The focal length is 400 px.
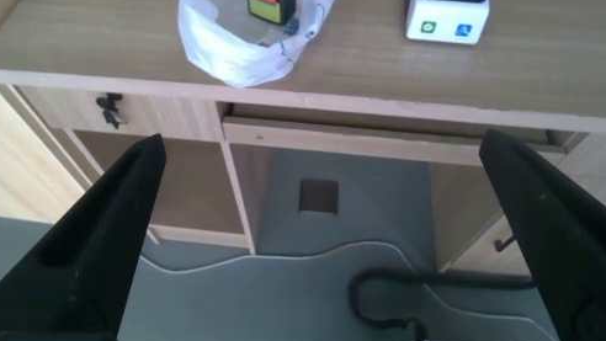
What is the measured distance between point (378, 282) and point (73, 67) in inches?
35.28

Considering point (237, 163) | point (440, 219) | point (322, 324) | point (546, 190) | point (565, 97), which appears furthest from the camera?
point (440, 219)

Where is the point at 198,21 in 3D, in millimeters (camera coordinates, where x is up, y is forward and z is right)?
(159, 426, -112)

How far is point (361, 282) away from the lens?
1.108 metres

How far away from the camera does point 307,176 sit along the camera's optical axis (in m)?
1.268

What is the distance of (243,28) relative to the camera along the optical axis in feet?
1.857

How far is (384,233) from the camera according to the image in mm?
1182

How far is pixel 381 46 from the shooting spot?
554 mm

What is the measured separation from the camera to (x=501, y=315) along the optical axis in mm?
1084

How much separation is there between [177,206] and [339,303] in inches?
19.66

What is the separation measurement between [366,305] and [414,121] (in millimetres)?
645

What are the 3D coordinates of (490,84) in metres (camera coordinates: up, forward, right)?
(0.109, 0.522, 0.236)

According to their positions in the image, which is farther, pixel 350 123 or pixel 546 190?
pixel 350 123

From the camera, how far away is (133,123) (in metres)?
0.612

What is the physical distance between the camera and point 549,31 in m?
0.581

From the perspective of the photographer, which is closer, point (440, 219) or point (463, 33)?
point (463, 33)

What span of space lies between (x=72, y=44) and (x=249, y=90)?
0.865 ft

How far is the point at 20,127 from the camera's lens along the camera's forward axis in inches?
26.88

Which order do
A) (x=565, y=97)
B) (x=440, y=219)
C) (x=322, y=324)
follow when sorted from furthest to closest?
1. (x=440, y=219)
2. (x=322, y=324)
3. (x=565, y=97)

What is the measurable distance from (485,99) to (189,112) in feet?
1.301

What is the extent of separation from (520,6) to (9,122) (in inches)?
33.32

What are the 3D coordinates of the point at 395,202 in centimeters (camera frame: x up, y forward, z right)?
(-9.7, 123.3, 27.5)
